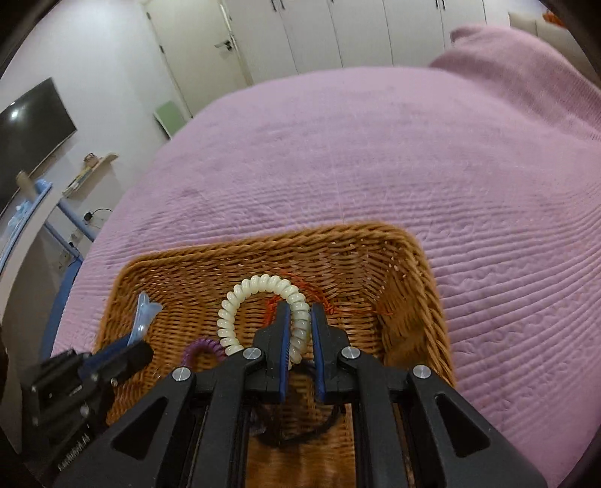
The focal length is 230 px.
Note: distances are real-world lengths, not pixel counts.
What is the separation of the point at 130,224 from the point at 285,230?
350mm

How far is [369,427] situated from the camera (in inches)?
1.78

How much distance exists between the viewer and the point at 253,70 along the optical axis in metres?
1.41

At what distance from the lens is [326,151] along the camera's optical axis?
0.36 metres

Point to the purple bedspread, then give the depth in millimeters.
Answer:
[413, 150], 320 millimeters

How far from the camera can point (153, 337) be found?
202 mm

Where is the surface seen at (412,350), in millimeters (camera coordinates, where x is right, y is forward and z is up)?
(70, 122, -62)

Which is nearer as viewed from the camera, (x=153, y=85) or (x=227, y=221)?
(x=227, y=221)

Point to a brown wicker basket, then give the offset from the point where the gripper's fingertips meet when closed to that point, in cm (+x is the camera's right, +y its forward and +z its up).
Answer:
(413,263), offset (7.3, 0.9, 2.8)

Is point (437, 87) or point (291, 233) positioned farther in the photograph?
point (437, 87)

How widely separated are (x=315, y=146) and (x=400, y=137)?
0.512ft

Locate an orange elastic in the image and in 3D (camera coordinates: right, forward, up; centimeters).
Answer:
(319, 293), at (1.7, 19.1, -3.6)

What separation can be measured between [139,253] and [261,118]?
0.46 m

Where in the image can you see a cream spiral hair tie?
(255, 293)

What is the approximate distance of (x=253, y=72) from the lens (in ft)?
4.68

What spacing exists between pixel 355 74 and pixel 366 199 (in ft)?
2.75

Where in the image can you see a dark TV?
[30,124]

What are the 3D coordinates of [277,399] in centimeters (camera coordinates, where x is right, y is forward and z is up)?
(-0.7, 6.5, -5.0)

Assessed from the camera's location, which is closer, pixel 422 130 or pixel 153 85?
pixel 422 130

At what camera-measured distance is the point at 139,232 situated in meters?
0.35

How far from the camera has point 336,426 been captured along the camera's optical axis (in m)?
0.13

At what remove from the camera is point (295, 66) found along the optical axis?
54.06 inches

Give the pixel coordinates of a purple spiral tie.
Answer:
(201,347)
